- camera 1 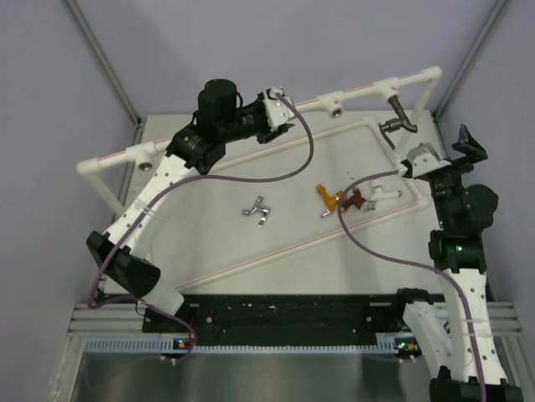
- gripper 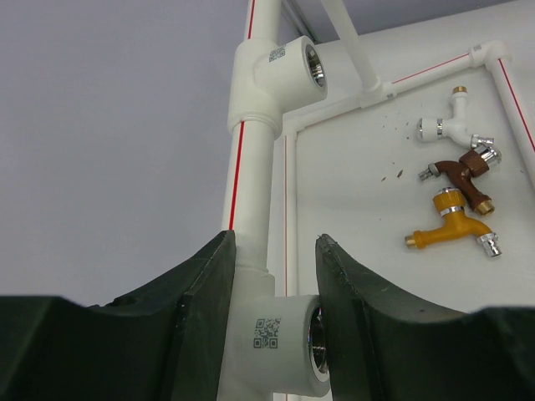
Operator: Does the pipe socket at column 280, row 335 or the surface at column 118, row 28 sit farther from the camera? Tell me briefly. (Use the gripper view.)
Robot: The surface at column 118, row 28, by depth.
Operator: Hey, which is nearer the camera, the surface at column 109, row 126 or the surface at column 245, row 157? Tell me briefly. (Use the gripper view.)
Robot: Closer: the surface at column 245, row 157
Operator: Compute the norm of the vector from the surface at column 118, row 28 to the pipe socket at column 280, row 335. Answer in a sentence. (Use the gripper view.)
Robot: It comes to 52.6 cm.
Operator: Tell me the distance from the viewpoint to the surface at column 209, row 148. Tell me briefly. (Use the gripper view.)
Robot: Looks like 64.2 cm.
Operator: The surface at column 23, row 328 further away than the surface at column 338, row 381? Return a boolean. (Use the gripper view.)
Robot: false
